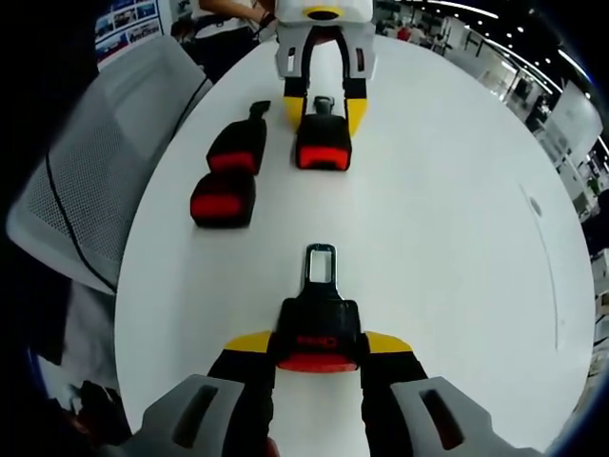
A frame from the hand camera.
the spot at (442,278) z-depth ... 147 mm
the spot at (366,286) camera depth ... 146 mm
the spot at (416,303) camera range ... 139 mm
